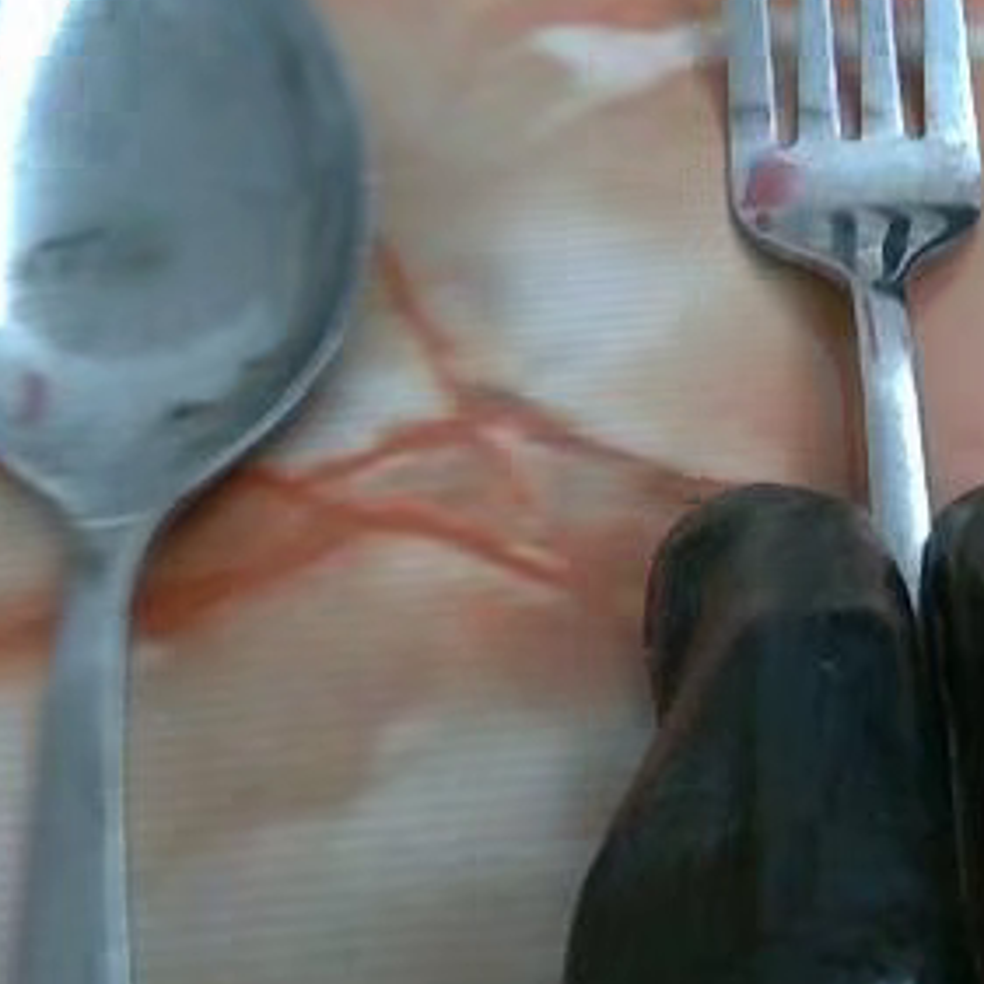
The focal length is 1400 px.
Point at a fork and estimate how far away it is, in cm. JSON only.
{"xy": [877, 201], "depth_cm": 12.8}
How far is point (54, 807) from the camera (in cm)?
9.9
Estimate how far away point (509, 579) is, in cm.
11.0
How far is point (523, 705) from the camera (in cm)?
10.4
